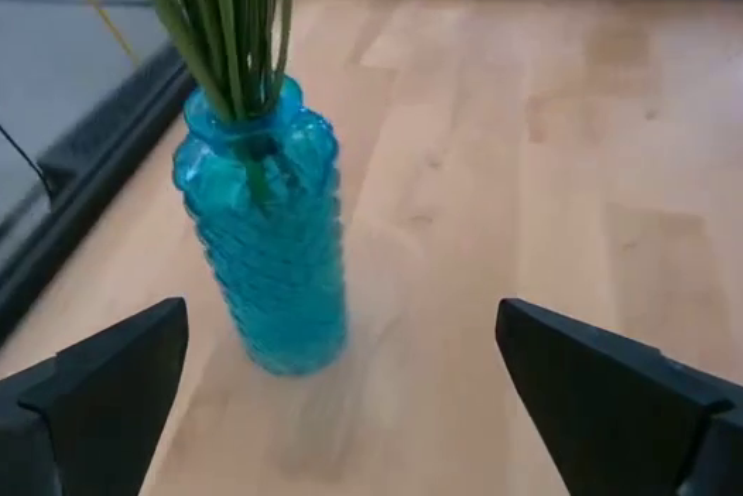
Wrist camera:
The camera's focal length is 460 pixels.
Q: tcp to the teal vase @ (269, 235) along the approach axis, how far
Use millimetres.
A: 40 millimetres.
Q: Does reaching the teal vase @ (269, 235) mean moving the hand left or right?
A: Left.
